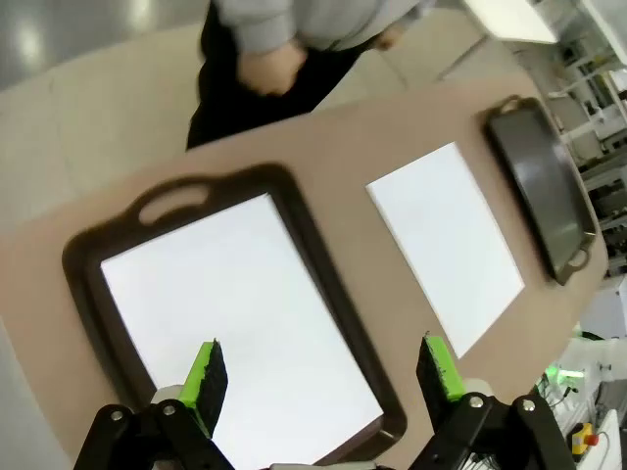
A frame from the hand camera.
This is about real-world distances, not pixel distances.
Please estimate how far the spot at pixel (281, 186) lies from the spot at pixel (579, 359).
34.7 inches
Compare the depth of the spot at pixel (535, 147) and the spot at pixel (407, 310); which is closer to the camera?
The spot at pixel (407, 310), it seems.
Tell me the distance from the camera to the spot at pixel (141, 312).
The depth is 13.7 inches.
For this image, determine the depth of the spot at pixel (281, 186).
The depth is 16.8 inches.
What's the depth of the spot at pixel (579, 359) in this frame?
I'd say 27.5 inches.
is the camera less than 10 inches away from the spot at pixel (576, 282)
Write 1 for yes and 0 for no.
0
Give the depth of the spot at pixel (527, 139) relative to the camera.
Roughly 26.4 inches.
